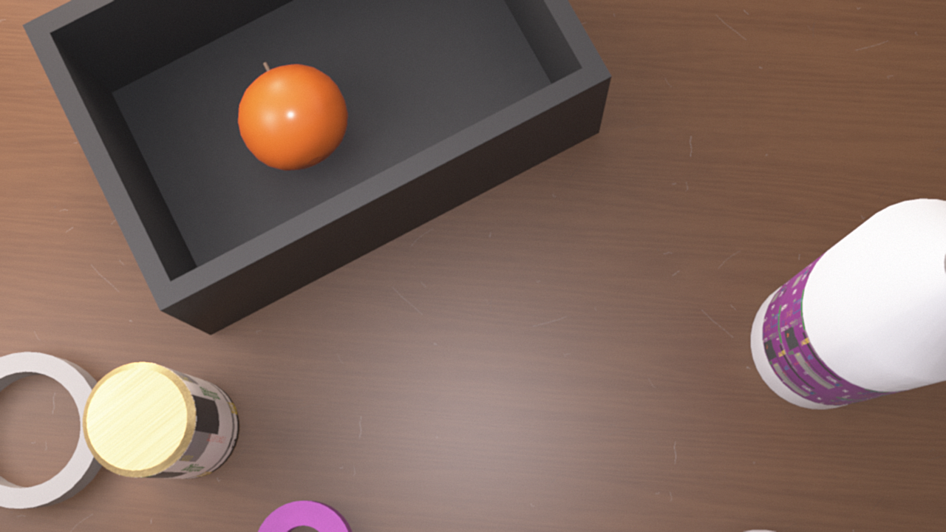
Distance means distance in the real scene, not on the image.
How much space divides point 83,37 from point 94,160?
9.3cm

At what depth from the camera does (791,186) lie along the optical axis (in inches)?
33.18

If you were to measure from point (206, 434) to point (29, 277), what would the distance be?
0.678 feet

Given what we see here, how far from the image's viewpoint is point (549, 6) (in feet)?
2.45

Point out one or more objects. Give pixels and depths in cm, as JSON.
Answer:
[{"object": "can", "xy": [159, 423], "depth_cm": 70.8}]

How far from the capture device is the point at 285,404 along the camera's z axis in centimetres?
83.0

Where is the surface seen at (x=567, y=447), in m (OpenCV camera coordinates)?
(0.062, 0.120, 0.818)

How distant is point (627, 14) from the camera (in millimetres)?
869

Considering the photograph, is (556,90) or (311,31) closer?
(556,90)

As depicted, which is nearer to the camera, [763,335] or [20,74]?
[763,335]

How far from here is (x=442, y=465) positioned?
819 millimetres

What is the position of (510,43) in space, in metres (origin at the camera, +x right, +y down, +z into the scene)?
(0.026, -0.156, 0.865)

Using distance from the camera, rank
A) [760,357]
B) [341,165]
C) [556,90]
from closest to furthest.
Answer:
[556,90] < [760,357] < [341,165]

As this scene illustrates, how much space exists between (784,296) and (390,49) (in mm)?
325

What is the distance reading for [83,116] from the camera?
0.74 meters

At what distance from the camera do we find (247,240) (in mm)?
848

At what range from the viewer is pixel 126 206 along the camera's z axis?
0.73m

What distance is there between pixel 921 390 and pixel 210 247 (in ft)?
1.59
